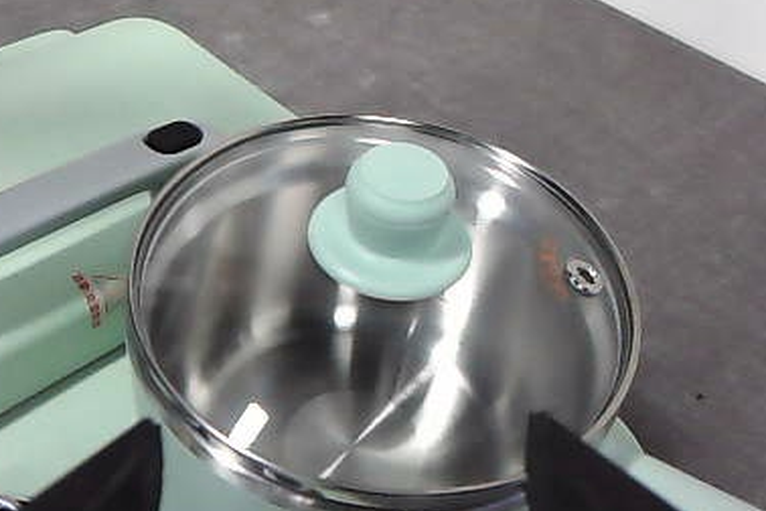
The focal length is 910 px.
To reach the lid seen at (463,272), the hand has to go right.
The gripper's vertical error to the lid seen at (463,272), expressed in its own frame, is 3.8 cm down.
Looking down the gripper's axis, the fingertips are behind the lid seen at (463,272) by 14.3 cm.
